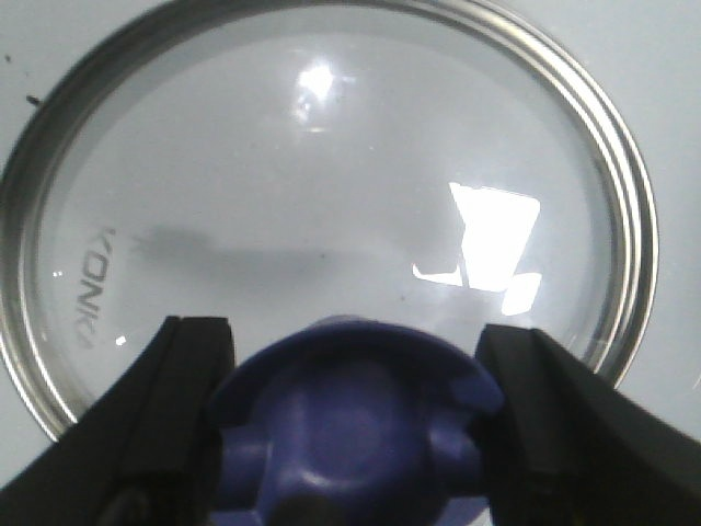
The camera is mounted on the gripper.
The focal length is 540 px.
The range from the camera to the surface at x=468, y=427 is 9.8 cm.
Measured point to point, the surface at x=320, y=160 and the surface at x=217, y=452 are 7.1 cm apart.
The extra depth of the surface at x=588, y=324 over the surface at x=521, y=342 is 5.5 cm.
From the viewpoint of this photo, the surface at x=217, y=452 is 9.2 cm away.
The estimated depth of the surface at x=274, y=71 from the camera is 12.5 cm.
